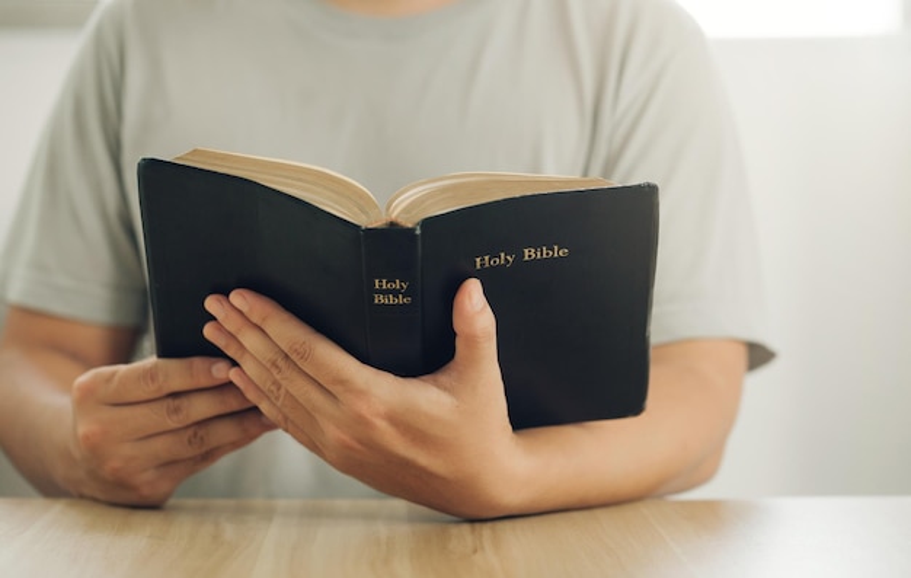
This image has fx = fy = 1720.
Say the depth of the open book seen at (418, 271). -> 0.822 m
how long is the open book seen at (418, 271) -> 0.255 m
